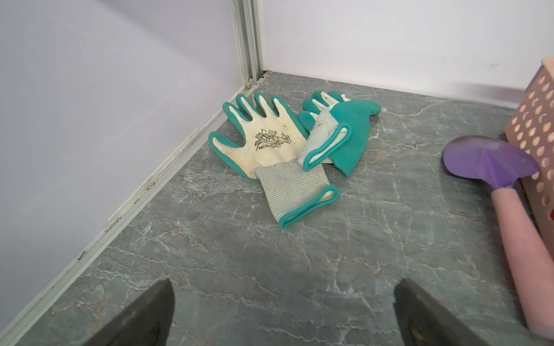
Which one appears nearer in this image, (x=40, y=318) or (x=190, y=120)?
(x=40, y=318)

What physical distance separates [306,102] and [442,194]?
0.20m

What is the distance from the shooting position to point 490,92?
35.0cm

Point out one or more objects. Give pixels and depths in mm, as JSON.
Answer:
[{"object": "purple trowel", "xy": [492, 164], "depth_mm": 219}]

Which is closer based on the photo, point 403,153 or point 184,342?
point 184,342

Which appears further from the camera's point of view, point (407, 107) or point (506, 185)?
point (407, 107)

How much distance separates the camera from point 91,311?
7.30 inches

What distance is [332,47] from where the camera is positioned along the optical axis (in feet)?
1.32

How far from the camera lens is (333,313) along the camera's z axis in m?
0.17

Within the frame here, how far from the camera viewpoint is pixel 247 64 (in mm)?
457

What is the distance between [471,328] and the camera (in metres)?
0.16

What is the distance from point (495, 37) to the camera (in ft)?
1.01

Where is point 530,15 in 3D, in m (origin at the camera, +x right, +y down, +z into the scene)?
(0.329, -0.191, 0.283)

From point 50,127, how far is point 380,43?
44.6 centimetres

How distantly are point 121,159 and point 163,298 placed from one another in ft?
0.82

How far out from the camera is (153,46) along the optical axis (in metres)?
0.28

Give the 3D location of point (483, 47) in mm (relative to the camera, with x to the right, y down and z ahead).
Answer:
(301, -171, 322)

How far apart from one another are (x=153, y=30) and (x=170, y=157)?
16.1 centimetres
